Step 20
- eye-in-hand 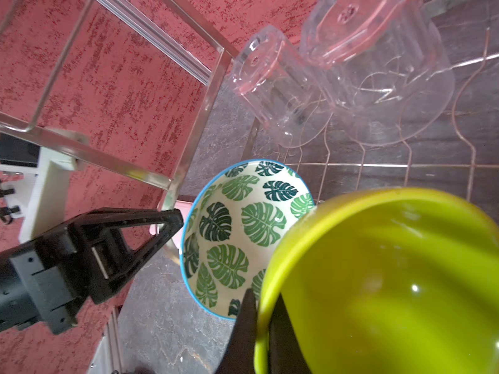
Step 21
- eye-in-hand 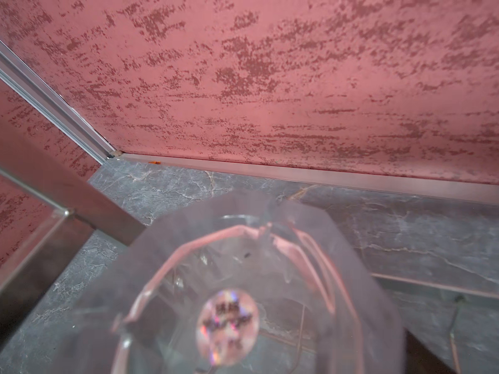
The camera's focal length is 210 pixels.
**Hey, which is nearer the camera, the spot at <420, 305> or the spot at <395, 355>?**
the spot at <395, 355>

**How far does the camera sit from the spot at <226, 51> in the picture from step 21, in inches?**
7.5 inches

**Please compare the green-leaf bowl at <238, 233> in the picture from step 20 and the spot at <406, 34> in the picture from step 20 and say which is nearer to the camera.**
the spot at <406, 34> in the picture from step 20

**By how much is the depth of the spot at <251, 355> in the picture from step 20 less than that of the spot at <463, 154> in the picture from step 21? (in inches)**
4.3 inches

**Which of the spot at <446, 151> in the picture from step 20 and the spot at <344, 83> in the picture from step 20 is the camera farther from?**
the spot at <446, 151> in the picture from step 20

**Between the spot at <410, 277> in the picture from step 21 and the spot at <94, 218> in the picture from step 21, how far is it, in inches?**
7.9 inches

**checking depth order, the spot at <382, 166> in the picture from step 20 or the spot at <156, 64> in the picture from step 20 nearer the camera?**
the spot at <382, 166> in the picture from step 20

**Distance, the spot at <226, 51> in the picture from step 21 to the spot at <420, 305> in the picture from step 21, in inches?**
9.6 inches

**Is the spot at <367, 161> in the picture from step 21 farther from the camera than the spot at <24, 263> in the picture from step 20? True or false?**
true

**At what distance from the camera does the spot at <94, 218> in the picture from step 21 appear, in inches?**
3.4 inches

